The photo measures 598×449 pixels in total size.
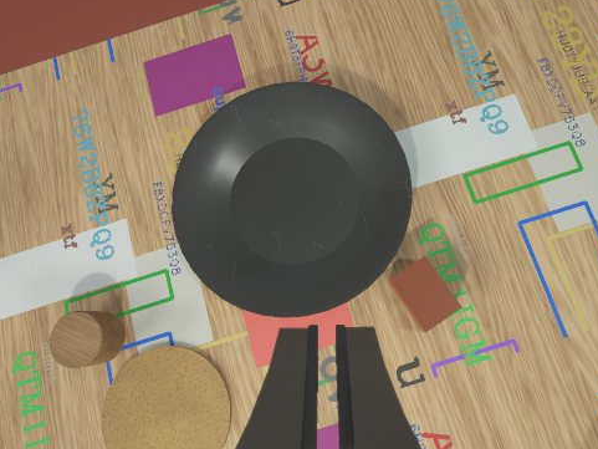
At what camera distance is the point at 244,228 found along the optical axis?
13.75 inches

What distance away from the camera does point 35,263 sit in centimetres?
37.6

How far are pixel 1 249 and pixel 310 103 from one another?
0.865 feet

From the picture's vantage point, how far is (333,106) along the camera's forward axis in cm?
34.3

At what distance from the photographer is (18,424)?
0.35 metres

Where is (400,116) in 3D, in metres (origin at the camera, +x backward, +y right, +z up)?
(-0.350, 0.078, 0.083)

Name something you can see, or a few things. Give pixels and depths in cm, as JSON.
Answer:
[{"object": "plate", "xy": [291, 199], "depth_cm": 34.8}, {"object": "block", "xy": [424, 294], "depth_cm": 29.3}, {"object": "cylinder", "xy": [86, 338], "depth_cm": 32.6}, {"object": "coaster", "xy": [165, 417], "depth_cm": 33.3}]

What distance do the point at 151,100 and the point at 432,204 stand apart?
23.9 cm

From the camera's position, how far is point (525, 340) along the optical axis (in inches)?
12.03

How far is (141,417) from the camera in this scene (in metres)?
0.34

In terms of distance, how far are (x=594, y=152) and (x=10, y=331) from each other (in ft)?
1.47

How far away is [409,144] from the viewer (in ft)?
1.13

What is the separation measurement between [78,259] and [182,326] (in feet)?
0.32

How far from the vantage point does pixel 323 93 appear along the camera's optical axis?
1.124 feet

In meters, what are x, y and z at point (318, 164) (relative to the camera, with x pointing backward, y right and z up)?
(-0.349, 0.015, 0.045)
